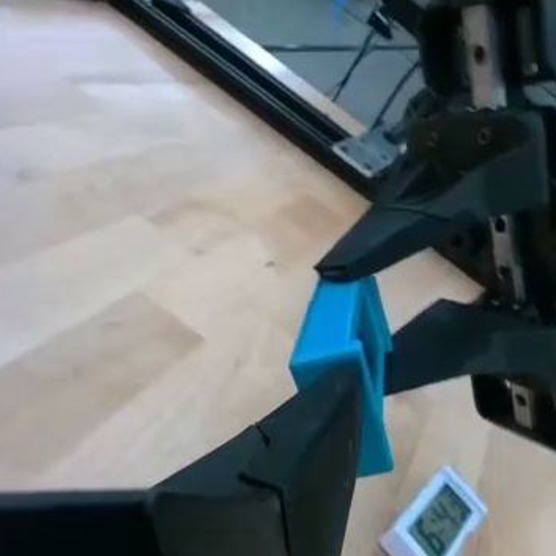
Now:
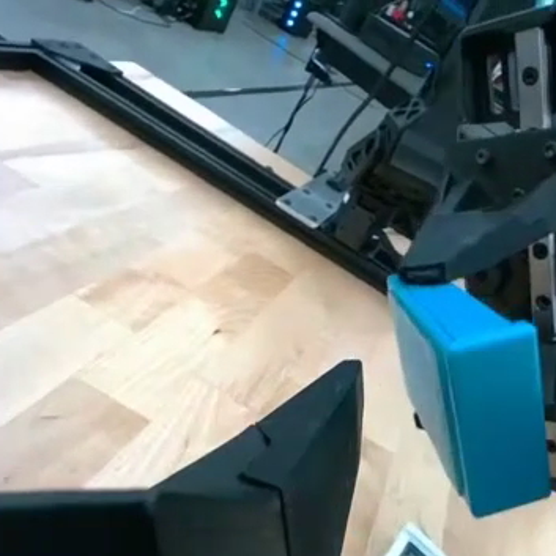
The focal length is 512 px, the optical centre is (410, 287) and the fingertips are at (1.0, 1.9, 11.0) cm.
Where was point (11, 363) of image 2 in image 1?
[82, 270]
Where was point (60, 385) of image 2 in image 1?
[126, 296]
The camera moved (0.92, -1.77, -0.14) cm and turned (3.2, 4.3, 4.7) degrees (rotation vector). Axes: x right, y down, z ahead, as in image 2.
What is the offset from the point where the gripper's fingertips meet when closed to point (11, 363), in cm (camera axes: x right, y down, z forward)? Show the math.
Match in image 1: (82, 270)
Lens distortion: small
With the camera's turn undone = (82, 270) rotated by (-3.2, -4.3, -4.7) degrees = (25, 328)
Disparity in y = 328 - 363 = -35 px
Pixels from centre = 328 - 287 = 41 px
Depth = (focal length * move down - pixels from centre * move ahead) / disparity = (512 * (-1.77) - 41 * (-0.14)) / (-35) = (-906.24 - (-5.74)) / (-35) = -900.5 / (-35) = 25.7 cm
Right of the camera: about -20.3 cm
Down from the camera: about 3.9 cm
From the fingertips = (right, down, depth) - fingertips = (-20.3, 3.9, 25.7) - (1.0, 1.9, 11.0) = (-21.3, 2.0, 14.7) cm
Would closing now pinch that exact spot? no
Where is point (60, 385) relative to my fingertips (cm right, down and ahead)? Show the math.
Match in image 1: (126, 296)
Lens distortion: small
With the camera's turn undone = (126, 296) rotated by (-3.2, -4.3, -4.7) degrees = (75, 352)
Disparity in y = 352 - 385 = -33 px
Pixels from centre = 352 - 287 = 65 px
Depth = (focal length * move down - pixels from centre * move ahead) / disparity = (512 * (-1.77) - 65 * (-0.14)) / (-33) = (-906.24 - (-9.1)) / (-33) = -897.14 / (-33) = 27.2 cm
Right of the camera: about -18.8 cm
Down from the camera: about 5.3 cm
From the fingertips = (right, down, depth) - fingertips = (-18.8, 5.3, 27.2) - (1.0, 1.9, 11.0) = (-19.8, 3.4, 16.2) cm
Would closing now pinch that exact spot? no
